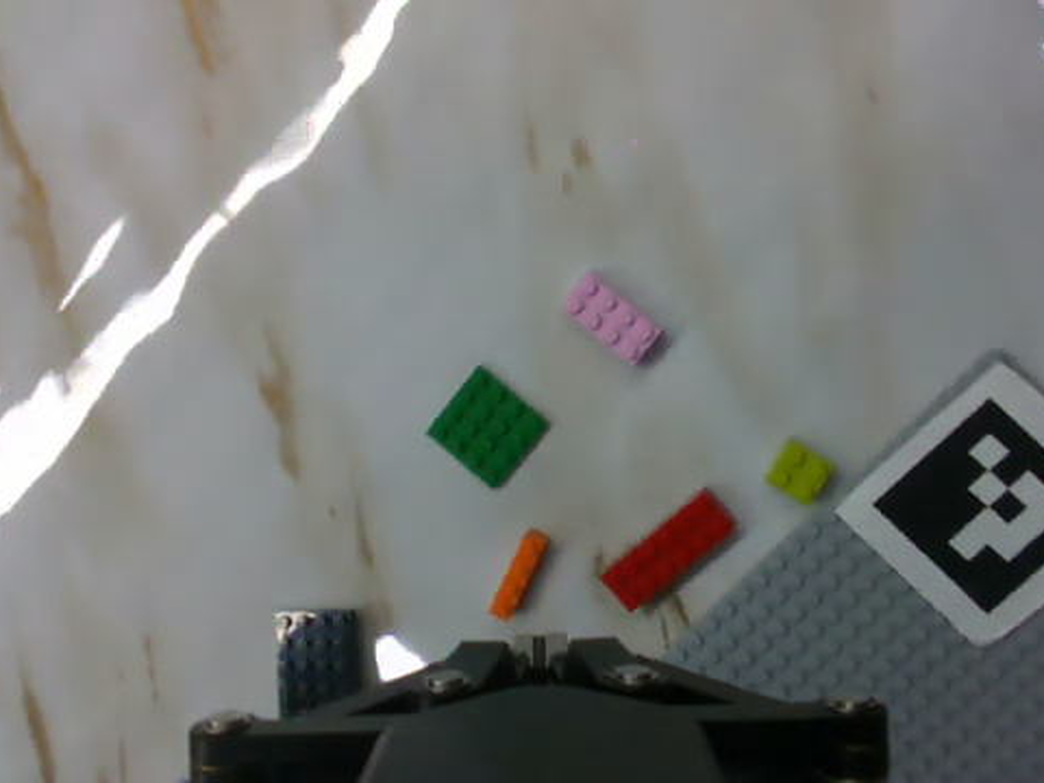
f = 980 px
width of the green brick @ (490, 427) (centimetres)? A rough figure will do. 3 centimetres
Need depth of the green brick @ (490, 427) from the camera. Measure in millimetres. 345 millimetres
